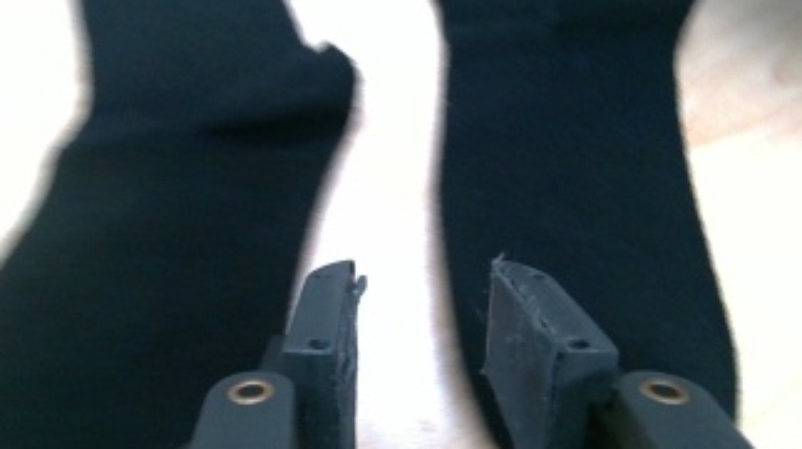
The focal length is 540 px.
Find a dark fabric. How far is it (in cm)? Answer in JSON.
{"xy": [567, 189], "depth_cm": 17.0}
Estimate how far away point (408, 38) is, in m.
0.199
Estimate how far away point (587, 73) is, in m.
0.192
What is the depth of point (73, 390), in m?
0.121
